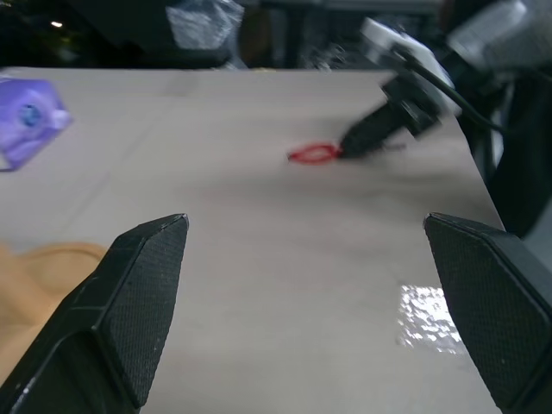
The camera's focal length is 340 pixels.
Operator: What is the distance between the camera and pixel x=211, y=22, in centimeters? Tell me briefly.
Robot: Measured from the camera, pixel x=211, y=22 is 104cm away.
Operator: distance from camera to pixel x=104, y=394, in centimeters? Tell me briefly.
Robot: Relative to the camera, pixel x=104, y=394 sits at a depth of 6cm.
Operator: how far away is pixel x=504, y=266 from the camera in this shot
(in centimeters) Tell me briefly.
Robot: Pixel x=504, y=266 has a depth from the camera of 7cm.
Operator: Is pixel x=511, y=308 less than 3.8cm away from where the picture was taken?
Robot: no
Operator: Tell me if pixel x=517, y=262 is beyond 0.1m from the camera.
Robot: no
